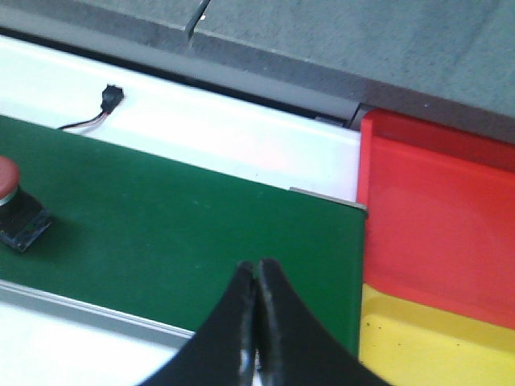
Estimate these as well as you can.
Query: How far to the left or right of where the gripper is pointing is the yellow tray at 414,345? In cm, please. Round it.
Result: Something like 15cm right.
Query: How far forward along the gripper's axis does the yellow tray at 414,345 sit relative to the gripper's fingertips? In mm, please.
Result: 205mm in the pointing direction.
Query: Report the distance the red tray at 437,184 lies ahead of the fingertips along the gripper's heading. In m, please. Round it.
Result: Looks like 0.37m.
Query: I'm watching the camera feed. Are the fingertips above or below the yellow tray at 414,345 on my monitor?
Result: The fingertips appear above the yellow tray at 414,345 in the photo.
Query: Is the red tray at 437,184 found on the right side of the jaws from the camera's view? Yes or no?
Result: yes
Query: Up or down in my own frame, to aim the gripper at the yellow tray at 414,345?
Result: Shift down.
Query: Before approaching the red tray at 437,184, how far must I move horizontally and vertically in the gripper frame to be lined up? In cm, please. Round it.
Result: Move 22cm right and 11cm down.
